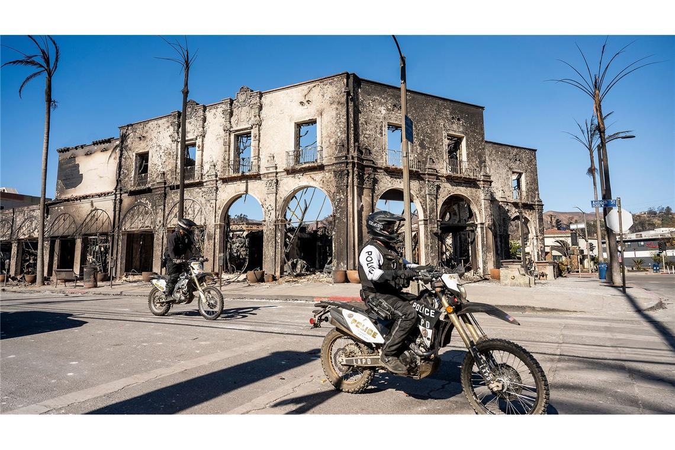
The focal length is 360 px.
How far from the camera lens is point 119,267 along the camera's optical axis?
24969 millimetres

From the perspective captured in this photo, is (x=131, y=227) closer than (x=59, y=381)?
No

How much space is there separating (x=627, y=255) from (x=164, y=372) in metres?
60.3

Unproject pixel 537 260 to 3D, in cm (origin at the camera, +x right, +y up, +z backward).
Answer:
(1549, -272, -2809)

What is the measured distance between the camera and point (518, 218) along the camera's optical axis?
95.2 feet

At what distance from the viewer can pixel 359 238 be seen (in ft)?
61.9

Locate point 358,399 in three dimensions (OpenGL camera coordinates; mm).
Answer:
(190, -1586, -3295)

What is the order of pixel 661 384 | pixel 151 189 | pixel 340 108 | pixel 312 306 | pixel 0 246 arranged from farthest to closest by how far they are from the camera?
1. pixel 0 246
2. pixel 151 189
3. pixel 340 108
4. pixel 312 306
5. pixel 661 384

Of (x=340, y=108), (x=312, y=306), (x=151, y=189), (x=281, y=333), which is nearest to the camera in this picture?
(x=281, y=333)

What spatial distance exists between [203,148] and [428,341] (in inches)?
904

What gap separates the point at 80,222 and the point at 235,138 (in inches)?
567

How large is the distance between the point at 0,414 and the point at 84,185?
30144 mm

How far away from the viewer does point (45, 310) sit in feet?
31.9

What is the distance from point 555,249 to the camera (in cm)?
3947

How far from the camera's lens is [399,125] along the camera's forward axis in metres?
21.4

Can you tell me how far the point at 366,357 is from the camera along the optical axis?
3.41 metres

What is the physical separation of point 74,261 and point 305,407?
3067cm

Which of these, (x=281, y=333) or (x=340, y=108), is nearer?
(x=281, y=333)

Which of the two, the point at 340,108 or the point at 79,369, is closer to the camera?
the point at 79,369

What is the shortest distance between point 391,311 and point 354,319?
0.41 meters

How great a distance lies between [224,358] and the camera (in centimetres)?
465

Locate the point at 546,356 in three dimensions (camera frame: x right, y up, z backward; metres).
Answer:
(2.72, -1.71, -4.73)

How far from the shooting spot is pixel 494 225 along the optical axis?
26375mm
